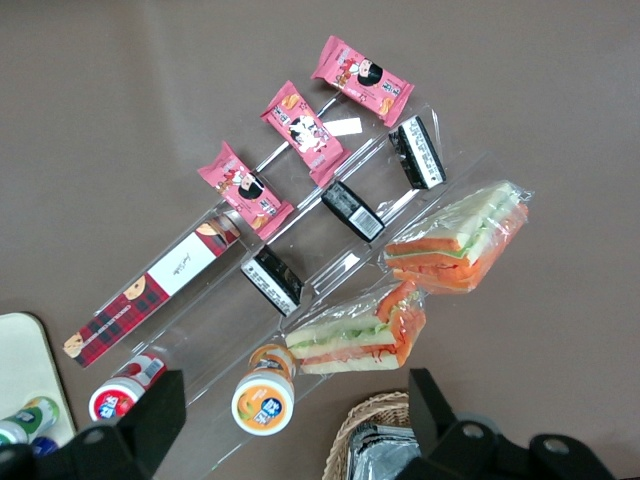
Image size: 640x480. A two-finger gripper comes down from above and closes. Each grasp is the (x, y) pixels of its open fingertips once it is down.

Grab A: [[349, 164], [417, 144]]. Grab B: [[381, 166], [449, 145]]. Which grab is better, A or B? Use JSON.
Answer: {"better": "B", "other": "finger_hits_object"}

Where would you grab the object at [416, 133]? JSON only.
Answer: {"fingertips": [[393, 167], [436, 145]]}

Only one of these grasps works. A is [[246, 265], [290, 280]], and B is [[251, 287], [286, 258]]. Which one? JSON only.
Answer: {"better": "B", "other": "too_narrow"}

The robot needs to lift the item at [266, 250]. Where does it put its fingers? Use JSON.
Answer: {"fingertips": [[246, 297], [301, 259]]}

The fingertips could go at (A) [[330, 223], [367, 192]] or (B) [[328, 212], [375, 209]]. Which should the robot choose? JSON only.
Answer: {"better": "A", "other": "blocked"}

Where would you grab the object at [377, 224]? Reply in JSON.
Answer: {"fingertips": [[335, 228], [367, 193]]}

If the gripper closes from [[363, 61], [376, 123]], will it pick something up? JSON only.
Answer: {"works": false, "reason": "blocked"}

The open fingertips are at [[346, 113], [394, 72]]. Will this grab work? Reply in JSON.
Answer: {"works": true}

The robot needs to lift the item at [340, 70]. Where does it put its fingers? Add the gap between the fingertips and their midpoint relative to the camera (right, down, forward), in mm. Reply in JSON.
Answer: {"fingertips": [[343, 117], [378, 56]], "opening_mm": 88, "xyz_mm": [47, -197, 493]}

